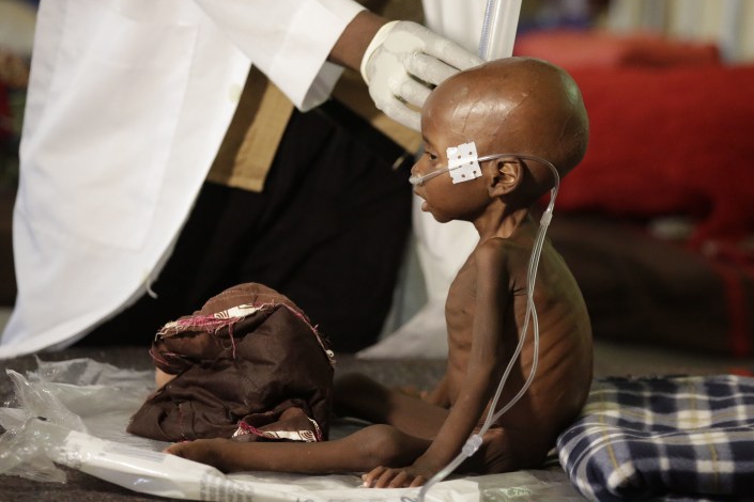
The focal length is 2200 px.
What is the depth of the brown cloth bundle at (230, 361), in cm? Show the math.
Opposite edges: (150, 354), (334, 355)
Actual size ≈ 17.4 cm
Size in the image = sqrt((334 - 150)^2 + (355 - 354)^2) = 184 px
Distance = focal length * actual size / size in the image = 2200 * 17.4 / 184 = 208.0 cm
